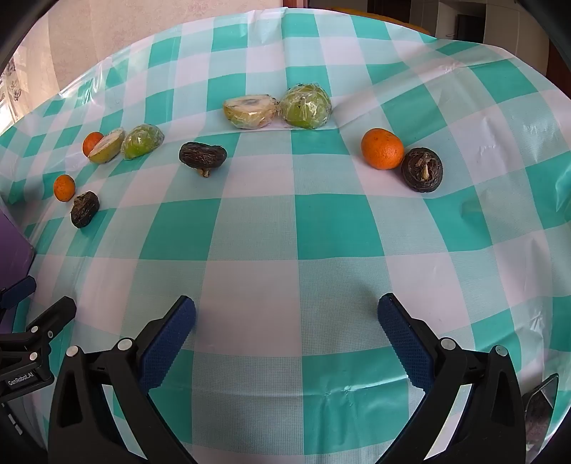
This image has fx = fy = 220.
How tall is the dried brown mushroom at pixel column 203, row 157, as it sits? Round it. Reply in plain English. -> It's 3 centimeters tall.
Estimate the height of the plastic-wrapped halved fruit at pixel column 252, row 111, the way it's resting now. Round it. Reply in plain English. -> Its top is 3 centimeters up.
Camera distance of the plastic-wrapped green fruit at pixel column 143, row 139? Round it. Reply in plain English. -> Estimated at 21 centimeters.
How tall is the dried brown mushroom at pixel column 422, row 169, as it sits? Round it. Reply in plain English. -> It's 3 centimeters tall.
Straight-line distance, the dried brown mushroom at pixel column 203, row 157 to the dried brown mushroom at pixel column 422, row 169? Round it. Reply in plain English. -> It comes to 18 centimeters.
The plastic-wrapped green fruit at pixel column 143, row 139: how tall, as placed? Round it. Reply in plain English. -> Its top is 3 centimeters up.
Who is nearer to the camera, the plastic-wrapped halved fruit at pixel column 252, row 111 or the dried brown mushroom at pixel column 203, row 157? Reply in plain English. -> That's the dried brown mushroom.
